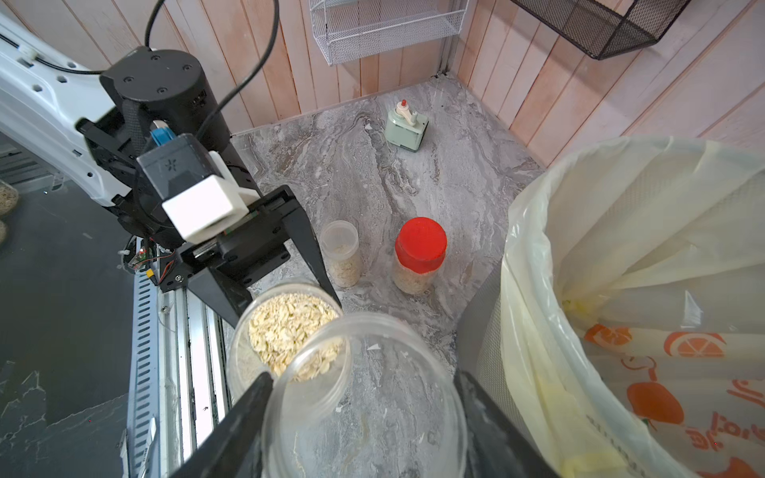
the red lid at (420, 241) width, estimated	6.6 cm
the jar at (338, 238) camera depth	38.3 cm
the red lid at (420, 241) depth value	36.2 cm
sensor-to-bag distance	32.1 cm
